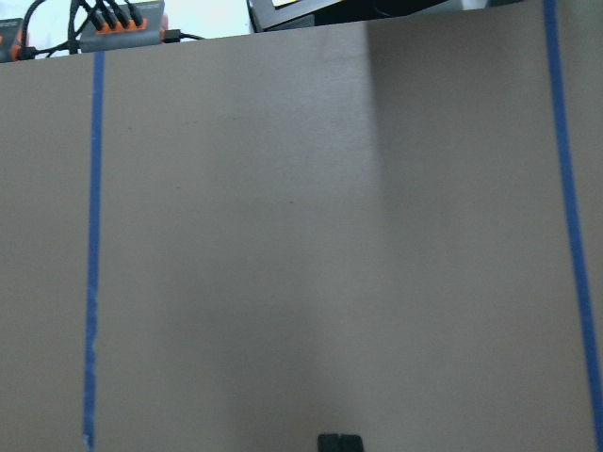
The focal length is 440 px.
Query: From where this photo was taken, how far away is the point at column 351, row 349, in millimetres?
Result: 350 mm
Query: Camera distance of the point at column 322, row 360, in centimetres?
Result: 35.1 cm
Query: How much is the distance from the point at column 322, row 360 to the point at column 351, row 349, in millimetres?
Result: 25 mm
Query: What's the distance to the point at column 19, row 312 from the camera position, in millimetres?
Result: 377 mm
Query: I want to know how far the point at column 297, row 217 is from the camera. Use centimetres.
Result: 37.0 cm
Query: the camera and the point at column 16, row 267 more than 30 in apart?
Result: no
